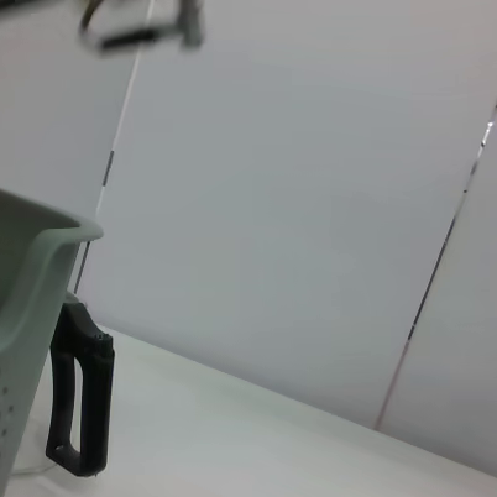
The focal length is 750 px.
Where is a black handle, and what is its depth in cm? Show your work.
Location: (78, 340)
Edge pixels: (76, 475), (85, 307)
Apparent size = √((85 - 76)² + (475 - 307)²) = 168 px
Real size ≈ 10.8 cm
Depth = focal length · real size / apparent size = 750 · 10.8 / 168 = 48.2 cm
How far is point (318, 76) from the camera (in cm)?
84.1
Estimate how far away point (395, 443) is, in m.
0.812
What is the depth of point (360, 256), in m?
0.851
